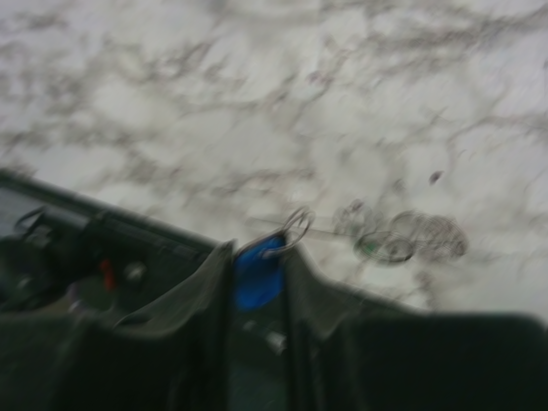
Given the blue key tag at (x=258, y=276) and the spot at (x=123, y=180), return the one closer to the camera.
the blue key tag at (x=258, y=276)

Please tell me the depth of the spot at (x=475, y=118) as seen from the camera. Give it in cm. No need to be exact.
around 30 cm

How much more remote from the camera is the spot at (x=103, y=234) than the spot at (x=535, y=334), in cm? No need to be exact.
around 47 cm

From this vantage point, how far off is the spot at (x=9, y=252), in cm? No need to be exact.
around 40 cm

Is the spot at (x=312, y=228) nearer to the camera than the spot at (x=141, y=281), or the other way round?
the spot at (x=312, y=228)

